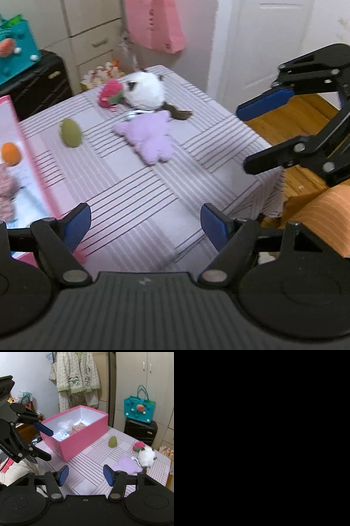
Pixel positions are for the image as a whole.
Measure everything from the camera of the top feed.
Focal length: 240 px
The green toy @ (70, 132) is approximately 0.039 meters in width.
From where the picture was taken, the green toy @ (70, 132) is about 0.391 meters away.
